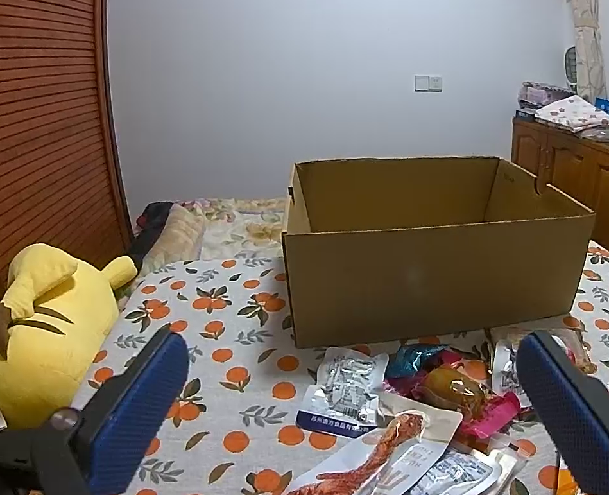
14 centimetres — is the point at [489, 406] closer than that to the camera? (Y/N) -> N.
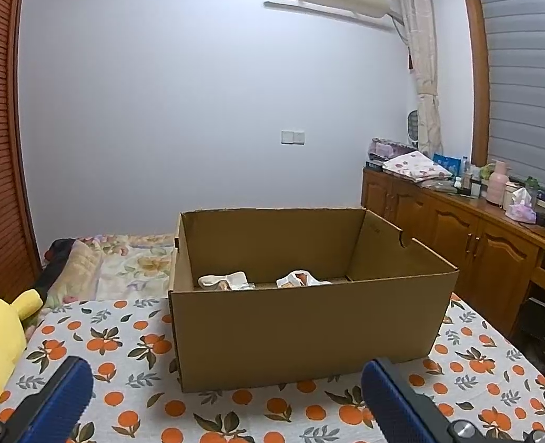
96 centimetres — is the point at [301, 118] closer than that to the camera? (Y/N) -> N.
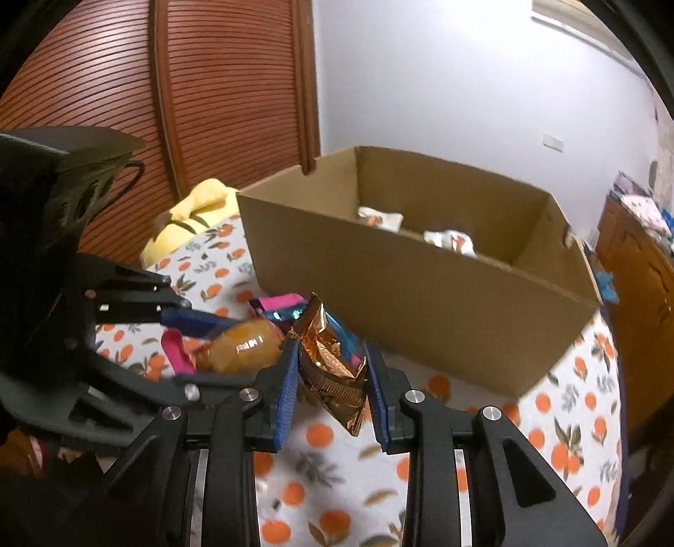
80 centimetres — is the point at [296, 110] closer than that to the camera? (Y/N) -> N.
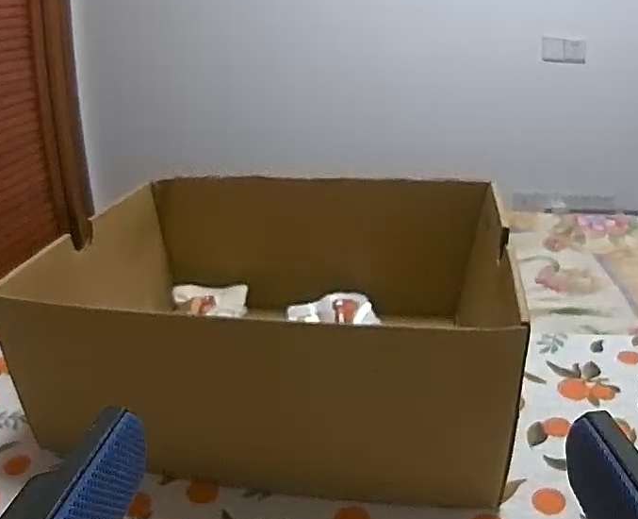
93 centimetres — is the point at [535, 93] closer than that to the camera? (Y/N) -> N.
